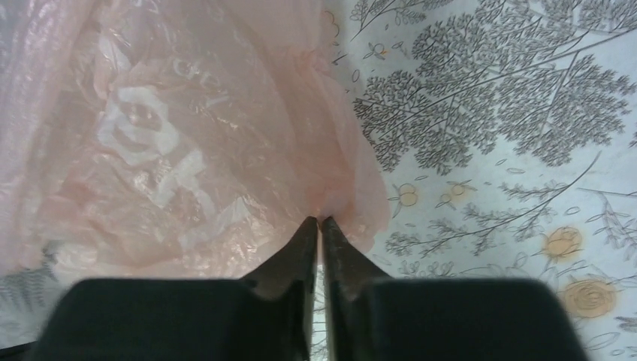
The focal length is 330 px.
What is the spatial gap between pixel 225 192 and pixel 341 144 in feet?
0.27

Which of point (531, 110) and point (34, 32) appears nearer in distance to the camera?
point (531, 110)

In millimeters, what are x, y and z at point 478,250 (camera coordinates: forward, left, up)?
(205, -99, -42)

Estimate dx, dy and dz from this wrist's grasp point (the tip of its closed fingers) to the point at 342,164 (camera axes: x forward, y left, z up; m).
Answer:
(0.050, -0.014, 0.030)

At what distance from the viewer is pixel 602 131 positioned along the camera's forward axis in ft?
0.56

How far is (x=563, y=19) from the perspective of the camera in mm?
164

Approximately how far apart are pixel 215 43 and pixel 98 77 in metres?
0.09

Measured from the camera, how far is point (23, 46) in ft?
0.78

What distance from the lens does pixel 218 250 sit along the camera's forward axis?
22.2 cm

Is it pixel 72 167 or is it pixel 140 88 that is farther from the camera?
pixel 72 167

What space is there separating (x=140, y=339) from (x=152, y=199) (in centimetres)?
22.1

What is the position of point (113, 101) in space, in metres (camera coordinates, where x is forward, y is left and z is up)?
(0.220, 0.142, 0.056)

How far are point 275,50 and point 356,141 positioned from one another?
0.07 m

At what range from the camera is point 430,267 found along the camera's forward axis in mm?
216

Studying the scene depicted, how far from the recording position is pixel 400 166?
0.671ft

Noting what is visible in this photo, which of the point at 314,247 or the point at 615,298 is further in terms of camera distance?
the point at 615,298

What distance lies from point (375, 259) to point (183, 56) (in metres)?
0.18

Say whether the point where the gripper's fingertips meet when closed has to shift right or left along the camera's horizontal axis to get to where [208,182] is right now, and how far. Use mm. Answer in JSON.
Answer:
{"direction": "left", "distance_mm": 74}

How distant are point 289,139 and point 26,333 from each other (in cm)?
39.2

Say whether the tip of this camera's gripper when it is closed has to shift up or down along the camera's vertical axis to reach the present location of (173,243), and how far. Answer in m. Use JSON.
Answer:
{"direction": "down", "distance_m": 0.024}

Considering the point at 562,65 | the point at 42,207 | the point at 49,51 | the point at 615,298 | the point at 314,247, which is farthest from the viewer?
the point at 42,207

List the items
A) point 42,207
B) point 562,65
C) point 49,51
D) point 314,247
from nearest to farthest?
point 314,247 → point 562,65 → point 49,51 → point 42,207

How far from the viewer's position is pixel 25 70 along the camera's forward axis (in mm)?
239

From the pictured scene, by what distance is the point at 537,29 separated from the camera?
168mm

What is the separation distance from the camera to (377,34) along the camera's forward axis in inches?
7.43

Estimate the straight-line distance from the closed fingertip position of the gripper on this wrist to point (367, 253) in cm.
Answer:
8.8

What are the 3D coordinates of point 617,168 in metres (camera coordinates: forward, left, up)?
(0.174, -0.160, 0.008)
